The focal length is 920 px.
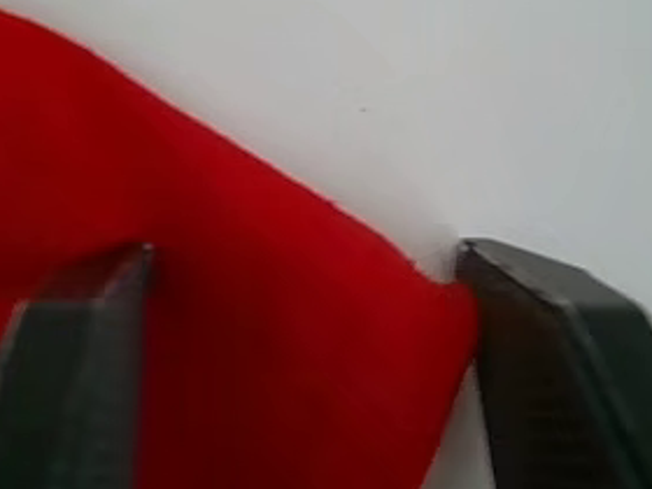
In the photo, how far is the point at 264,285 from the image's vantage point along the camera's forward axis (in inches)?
3.52

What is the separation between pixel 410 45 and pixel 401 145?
1.2 centimetres

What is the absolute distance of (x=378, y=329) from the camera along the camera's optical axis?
0.09 metres

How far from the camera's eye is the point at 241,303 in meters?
0.09

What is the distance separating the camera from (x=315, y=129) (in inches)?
4.12

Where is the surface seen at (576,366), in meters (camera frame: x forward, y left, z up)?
(0.072, -0.019, -0.009)

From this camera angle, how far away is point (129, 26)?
0.10 metres

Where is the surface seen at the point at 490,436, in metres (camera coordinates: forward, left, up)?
(0.089, -0.015, -0.018)

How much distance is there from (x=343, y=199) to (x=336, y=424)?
0.090 feet

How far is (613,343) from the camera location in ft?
0.24

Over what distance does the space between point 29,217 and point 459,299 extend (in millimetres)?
44

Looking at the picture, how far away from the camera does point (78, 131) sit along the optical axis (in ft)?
0.30

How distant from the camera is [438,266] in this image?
0.339 ft

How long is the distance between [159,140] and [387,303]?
2.8cm

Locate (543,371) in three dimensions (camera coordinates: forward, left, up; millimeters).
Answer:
(77, -18, -10)

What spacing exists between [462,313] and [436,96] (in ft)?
0.09

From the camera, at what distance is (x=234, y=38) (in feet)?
0.34
